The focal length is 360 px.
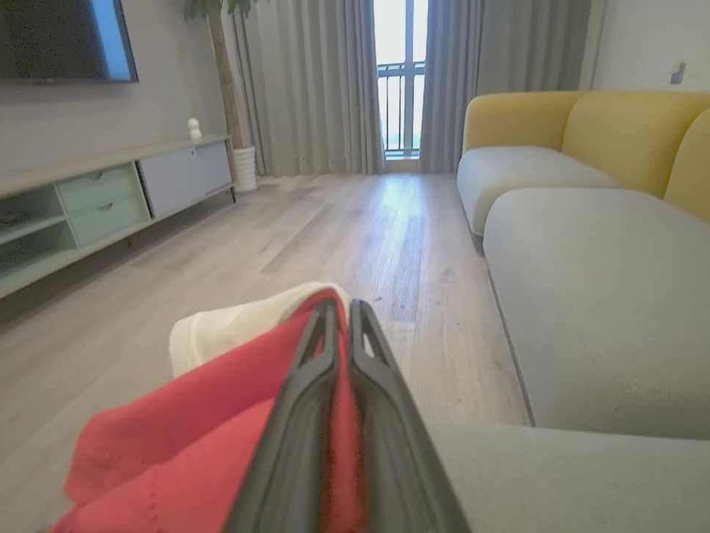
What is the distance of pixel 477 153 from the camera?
226.4cm

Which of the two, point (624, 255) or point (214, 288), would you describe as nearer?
point (624, 255)

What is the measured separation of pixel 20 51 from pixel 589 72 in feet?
11.78

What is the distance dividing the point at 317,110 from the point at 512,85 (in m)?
1.73

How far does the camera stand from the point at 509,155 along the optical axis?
6.765 feet

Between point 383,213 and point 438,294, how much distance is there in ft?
3.56

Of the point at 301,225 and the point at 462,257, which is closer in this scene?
the point at 462,257

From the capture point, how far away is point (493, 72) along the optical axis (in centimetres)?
312.3

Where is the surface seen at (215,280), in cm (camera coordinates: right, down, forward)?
(-63.4, 6.6, 161.9)

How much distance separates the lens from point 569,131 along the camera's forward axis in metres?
2.29

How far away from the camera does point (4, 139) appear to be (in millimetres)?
1548

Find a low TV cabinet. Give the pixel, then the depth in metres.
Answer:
[38,215], 1.495 metres

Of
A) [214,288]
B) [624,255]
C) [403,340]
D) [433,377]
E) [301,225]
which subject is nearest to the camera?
[624,255]

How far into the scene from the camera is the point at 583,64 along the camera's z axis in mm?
2960

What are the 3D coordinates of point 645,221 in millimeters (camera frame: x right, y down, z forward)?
(793, -122, 999)

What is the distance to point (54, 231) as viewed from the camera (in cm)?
152.6

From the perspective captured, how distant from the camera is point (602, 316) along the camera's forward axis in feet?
2.06

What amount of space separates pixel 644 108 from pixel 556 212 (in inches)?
34.44
